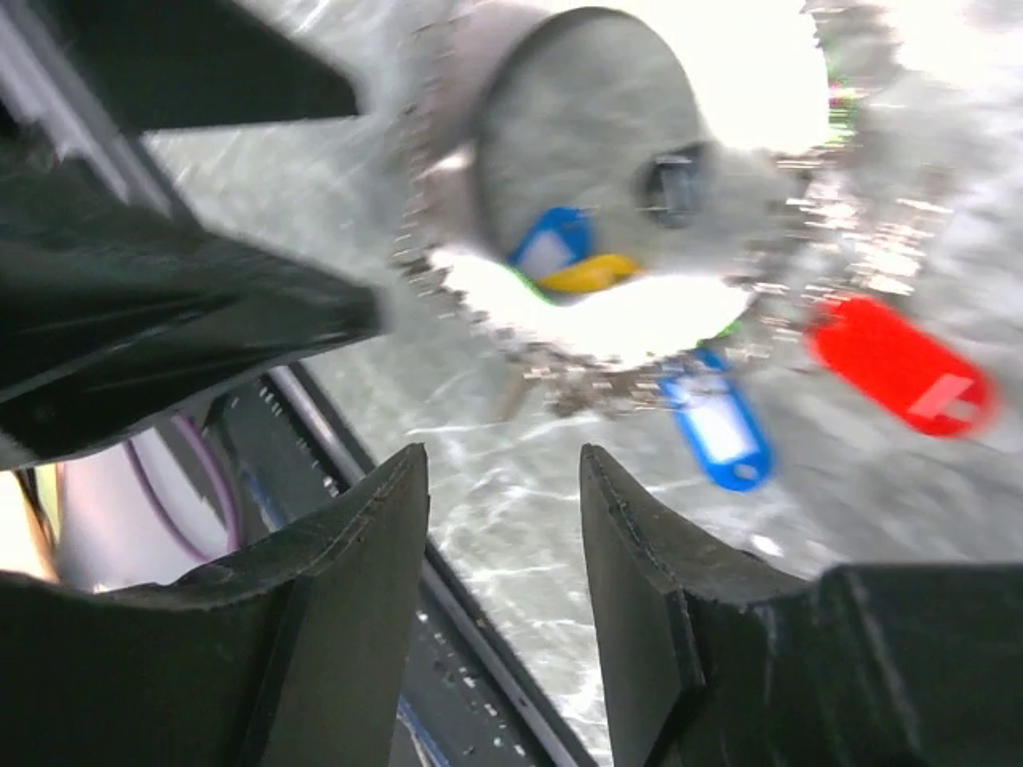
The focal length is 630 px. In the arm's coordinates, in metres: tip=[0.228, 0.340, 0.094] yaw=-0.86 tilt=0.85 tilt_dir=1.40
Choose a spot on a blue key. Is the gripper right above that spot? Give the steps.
Blue key: pixel (715, 419)
Going straight down, the gripper lands at: (651, 386)
Offset right in the image ≈ 0.023 m
Offset up in the image ≈ -0.008 m
Image right, in the arm's axes = (cos(yaw), sin(yaw)) = (cos(-0.86), sin(-0.86)) = (0.652, -0.758)
Image up, in the arm's axes = (-sin(yaw), cos(yaw)) = (0.758, 0.652)
Move = offset right · image right + offset up · image up = 0.023 · (0.652, -0.758) + (-0.008) · (0.758, 0.652) = (0.009, -0.023) m
New position = tip + move = (0.228, 0.340) + (0.009, -0.023) = (0.237, 0.317) m
Distance to move = √(0.009² + (-0.023)²) = 0.025 m
Lined up (within 0.02 m)? 0.025 ≥ 0.02, so no
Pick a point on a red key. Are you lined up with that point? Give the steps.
Red key: pixel (915, 376)
Going straight down, the gripper lands at: (651, 386)
Offset right in the image ≈ 0.075 m
Offset up in the image ≈ 0.016 m
Image right, in the arm's axes = (cos(yaw), sin(yaw)) = (cos(-0.86), sin(-0.86)) = (0.652, -0.758)
Image up, in the arm's axes = (-sin(yaw), cos(yaw)) = (0.758, 0.652)
Move = offset right · image right + offset up · image up = 0.075 · (0.652, -0.758) + 0.016 · (0.758, 0.652) = (0.061, -0.046) m
New position = tip + move = (0.228, 0.340) + (0.061, -0.046) = (0.289, 0.294) m
Distance to move = √(0.061² + (-0.046)²) = 0.076 m
Lined up (within 0.02 m)? 0.076 ≥ 0.02, so no
